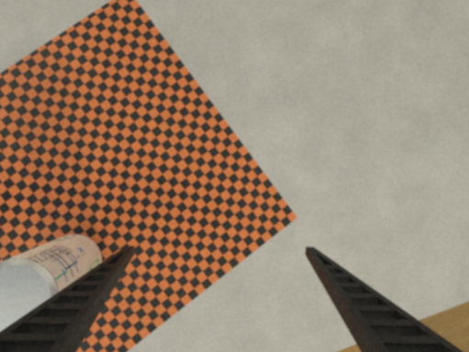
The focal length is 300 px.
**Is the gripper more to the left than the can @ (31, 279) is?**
no

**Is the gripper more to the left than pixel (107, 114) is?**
no

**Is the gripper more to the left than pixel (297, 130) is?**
yes

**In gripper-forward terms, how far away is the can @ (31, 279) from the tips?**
2.9 in

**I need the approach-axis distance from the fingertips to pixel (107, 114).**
9.0 in

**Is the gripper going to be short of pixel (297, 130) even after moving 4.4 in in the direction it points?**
yes

